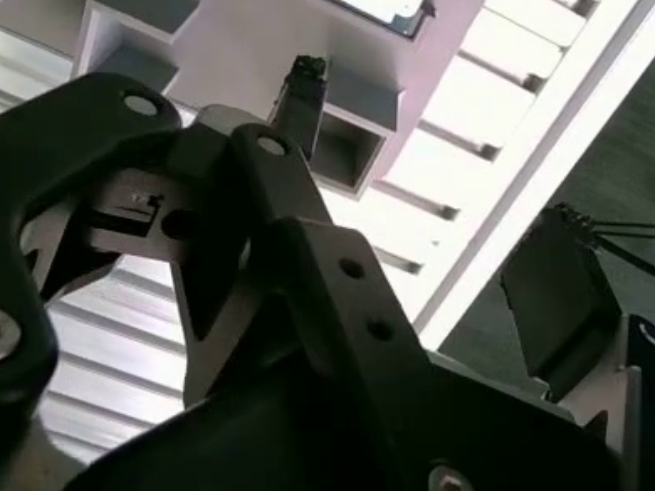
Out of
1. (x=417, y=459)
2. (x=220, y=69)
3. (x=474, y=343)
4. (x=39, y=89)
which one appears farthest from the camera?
(x=474, y=343)

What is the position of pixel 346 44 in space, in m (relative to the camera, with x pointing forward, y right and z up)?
(0.286, 0.009, 0.087)

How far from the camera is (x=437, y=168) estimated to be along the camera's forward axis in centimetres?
32.7

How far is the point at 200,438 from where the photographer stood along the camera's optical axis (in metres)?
0.067

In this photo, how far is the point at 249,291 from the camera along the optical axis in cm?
9.6

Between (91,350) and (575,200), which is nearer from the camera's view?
(91,350)

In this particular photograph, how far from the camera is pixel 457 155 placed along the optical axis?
32.2 cm

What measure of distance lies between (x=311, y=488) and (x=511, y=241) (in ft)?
0.974

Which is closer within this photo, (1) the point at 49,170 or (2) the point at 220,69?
(1) the point at 49,170

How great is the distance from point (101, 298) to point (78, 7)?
172 millimetres

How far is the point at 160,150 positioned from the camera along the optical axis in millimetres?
104

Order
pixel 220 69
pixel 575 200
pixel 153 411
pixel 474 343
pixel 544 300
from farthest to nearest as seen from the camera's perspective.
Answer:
pixel 474 343 > pixel 575 200 > pixel 153 411 > pixel 220 69 > pixel 544 300

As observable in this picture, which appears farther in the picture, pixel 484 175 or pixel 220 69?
pixel 484 175

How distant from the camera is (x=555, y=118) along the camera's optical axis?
0.305m

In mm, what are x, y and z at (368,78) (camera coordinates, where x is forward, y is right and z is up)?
(294, 19, 75)

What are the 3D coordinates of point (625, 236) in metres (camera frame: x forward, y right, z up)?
(1.171, 0.542, 0.016)

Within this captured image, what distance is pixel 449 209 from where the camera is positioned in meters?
0.344

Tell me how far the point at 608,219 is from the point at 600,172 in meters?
0.118

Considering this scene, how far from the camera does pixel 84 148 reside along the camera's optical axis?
0.302ft

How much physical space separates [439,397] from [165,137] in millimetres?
58

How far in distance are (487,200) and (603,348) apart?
0.729 ft

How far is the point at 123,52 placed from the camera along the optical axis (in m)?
0.292

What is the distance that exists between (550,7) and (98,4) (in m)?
0.182
